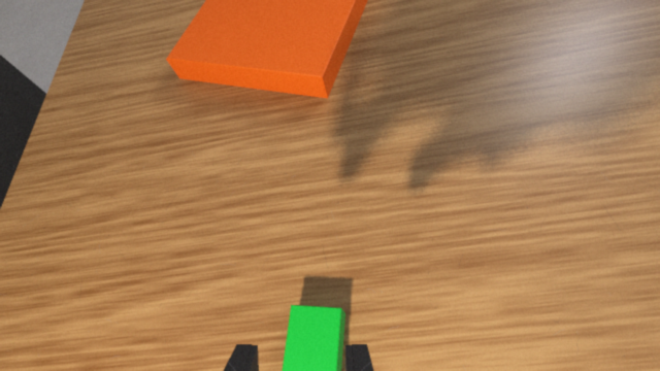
Input: How far back from the lens is the block located at x=315, y=339? Reply in plain English.
Output: Close to 203 mm.
Input: How far from the camera would you say the spot at x=652, y=11 is? Reply in plain English.
Output: Maybe 291 mm.
Input: Estimate depth: the box located at x=268, y=43. Reply in plain English.
Output: Close to 314 mm.
Input: Let me know the depth of the spot at x=97, y=48. Reply in plain English.
Output: Maybe 396 mm.
Input: Range to the spot at x=505, y=275? Reply in plain English.
Output: Close to 218 mm.
